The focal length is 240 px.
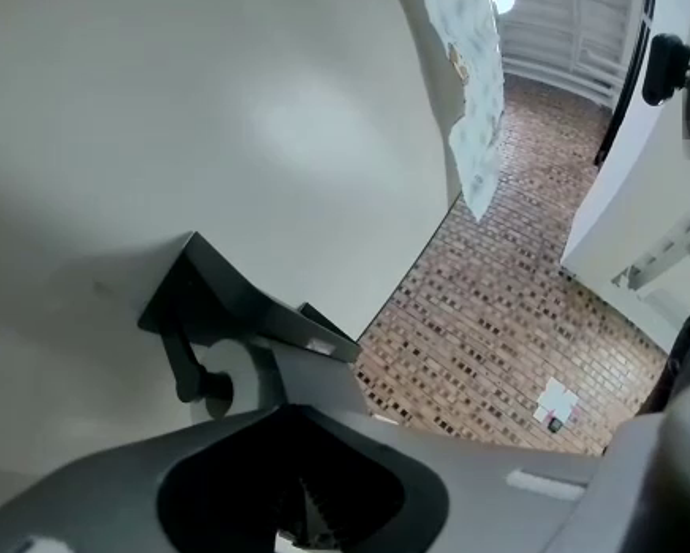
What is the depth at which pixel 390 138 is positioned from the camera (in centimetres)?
28.5

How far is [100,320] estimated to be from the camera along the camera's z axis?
0.118 m

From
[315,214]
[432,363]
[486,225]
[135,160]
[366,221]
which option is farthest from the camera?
[486,225]

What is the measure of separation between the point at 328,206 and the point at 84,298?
23.8cm

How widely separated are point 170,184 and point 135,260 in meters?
0.060

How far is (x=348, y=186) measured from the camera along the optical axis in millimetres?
267

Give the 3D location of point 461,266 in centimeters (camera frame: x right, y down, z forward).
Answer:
(117.7, -10.2, 238.1)

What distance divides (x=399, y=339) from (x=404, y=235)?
194.6 centimetres

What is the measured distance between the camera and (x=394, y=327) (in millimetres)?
2298

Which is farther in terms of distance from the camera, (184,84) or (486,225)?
(486,225)

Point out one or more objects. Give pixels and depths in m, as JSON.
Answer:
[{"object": "holder", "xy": [239, 309], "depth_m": 0.124}]

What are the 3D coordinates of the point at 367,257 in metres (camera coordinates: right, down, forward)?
(0.035, -0.029, 0.367)

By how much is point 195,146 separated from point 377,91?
8.17 inches

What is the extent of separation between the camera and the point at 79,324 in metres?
0.106

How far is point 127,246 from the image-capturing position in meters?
0.120

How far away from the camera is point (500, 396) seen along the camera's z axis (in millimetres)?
1651

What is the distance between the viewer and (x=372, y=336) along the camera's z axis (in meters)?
2.319

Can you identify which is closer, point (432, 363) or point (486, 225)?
point (432, 363)
